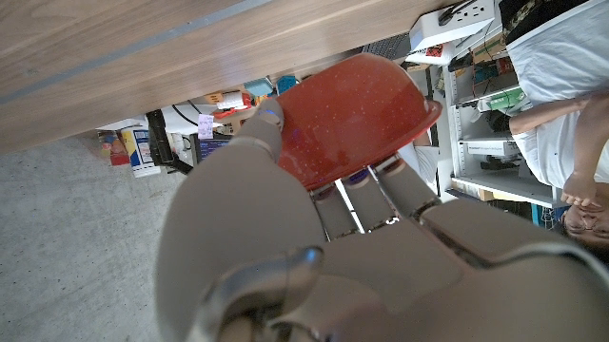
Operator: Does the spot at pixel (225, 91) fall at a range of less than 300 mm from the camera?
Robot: No.
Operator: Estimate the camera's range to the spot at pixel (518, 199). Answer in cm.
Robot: 143.2 cm.
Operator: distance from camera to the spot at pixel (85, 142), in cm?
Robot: 96.4 cm.
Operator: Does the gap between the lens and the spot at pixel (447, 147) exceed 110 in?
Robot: No.
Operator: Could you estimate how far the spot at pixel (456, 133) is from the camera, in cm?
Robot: 193.6 cm.
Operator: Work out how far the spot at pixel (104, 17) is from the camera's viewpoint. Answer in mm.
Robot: 266 mm.
